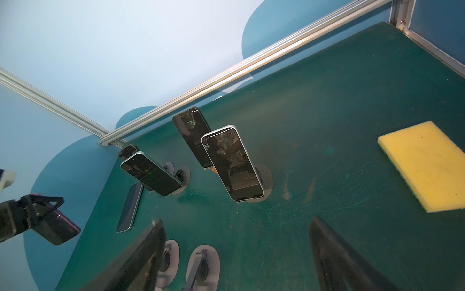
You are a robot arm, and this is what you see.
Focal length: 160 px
At its longest, the white-rimmed phone near (138,165) measures roughly 0.14 m.
In the depth comparison of the yellow sponge near (427,158) and the dark phone near (191,124), the closer one is the yellow sponge.
The estimated depth of the white-rimmed phone near (138,165) from the camera is 0.39 m.
